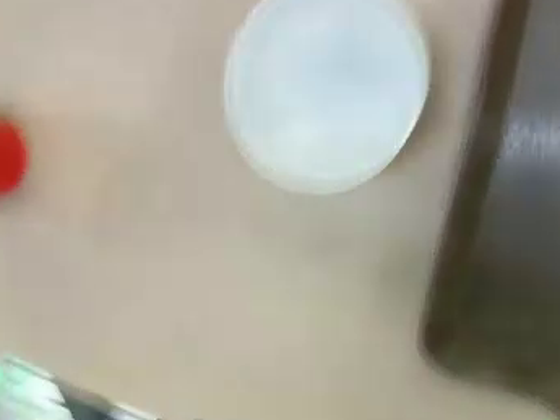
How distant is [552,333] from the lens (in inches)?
13.09

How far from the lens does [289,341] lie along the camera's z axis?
0.402 metres

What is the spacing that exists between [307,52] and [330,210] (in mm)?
102

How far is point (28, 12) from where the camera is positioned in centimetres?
44.6

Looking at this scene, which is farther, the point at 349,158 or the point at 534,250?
the point at 349,158

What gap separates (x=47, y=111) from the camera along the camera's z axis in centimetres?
45.1

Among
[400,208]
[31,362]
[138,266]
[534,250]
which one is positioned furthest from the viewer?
[31,362]

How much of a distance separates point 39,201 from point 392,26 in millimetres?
316

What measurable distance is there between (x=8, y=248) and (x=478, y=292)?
39.6 cm

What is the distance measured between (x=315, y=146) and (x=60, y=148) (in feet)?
0.702

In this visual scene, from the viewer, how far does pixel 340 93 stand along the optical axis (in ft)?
1.185

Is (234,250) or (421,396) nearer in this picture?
(421,396)

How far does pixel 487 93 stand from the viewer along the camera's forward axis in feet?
1.010

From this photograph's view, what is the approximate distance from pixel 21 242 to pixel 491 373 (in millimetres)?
394

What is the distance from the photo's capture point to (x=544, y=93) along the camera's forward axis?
312mm

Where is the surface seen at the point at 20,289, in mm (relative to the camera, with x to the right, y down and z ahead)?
(-237, 66, 494)

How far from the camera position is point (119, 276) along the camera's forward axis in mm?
448

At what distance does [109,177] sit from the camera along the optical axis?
43.7 centimetres

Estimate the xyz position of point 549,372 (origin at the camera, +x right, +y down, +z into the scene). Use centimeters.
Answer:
(17.0, 10.1, 33.4)

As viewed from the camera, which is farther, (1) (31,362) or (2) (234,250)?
(1) (31,362)

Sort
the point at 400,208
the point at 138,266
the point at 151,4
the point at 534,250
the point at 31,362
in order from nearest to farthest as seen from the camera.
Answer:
the point at 534,250
the point at 400,208
the point at 151,4
the point at 138,266
the point at 31,362

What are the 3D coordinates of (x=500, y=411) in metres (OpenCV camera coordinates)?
(0.145, 0.132, 0.353)

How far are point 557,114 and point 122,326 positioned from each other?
354mm
